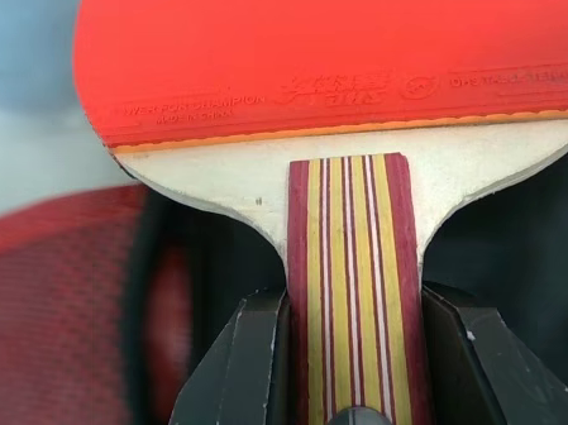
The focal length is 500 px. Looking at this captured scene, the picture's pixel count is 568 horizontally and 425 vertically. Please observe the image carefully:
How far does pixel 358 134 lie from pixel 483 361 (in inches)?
2.29

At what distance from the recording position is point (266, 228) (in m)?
0.099

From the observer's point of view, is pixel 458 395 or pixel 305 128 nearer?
pixel 458 395

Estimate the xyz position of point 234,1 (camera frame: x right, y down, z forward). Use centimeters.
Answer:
(-1.2, -5.1, 12.4)

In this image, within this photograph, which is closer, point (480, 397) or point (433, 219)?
point (480, 397)

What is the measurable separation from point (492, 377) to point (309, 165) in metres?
0.056

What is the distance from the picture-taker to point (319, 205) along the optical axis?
3.80 inches

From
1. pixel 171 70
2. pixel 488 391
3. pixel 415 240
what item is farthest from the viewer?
pixel 171 70

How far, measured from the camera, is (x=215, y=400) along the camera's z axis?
6.2 cm

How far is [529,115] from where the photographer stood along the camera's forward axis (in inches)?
4.10

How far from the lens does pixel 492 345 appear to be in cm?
6.6

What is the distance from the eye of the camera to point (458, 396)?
0.220 ft

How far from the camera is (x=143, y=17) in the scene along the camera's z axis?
0.419 ft

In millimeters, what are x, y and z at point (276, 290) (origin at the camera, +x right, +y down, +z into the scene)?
(-1, 14, 88)

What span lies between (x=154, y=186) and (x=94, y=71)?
34 millimetres

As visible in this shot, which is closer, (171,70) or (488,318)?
(488,318)

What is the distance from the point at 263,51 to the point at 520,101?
0.191 ft

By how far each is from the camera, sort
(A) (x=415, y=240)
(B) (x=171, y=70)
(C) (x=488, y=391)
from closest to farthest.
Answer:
1. (C) (x=488, y=391)
2. (A) (x=415, y=240)
3. (B) (x=171, y=70)

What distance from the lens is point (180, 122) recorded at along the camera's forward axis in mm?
118

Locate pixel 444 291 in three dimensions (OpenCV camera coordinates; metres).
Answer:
(0.028, 0.014, 0.085)

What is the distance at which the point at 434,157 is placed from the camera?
0.103 metres

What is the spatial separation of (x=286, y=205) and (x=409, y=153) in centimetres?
2.8

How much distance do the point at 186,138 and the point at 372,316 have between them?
0.201 ft
